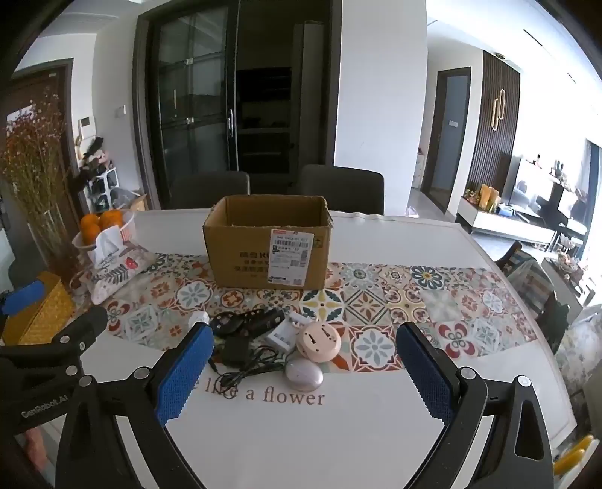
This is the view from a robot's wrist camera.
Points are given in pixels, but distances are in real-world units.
Going straight from the spot at pixel (276, 337) to the spot at pixel (399, 200) covers 161.7 cm.
The spot at pixel (399, 200) has a depth from the camera of 166.8 cm.
The 3D distance between the spot at pixel (344, 296) and the spot at pixel (275, 218) comes to 24.2 cm.
Given the spot at pixel (344, 296) and the spot at pixel (374, 97), the farther one from the lens is the spot at pixel (374, 97).
Between the spot at pixel (275, 218) and the spot at pixel (276, 337), the one that comes first in depth is the spot at pixel (276, 337).
Straight-line distance, the spot at pixel (374, 97) to the spot at pixel (247, 405): 168.0 cm.
From the viewpoint of this photo, the spot at pixel (386, 232) is 72.0 cm away.
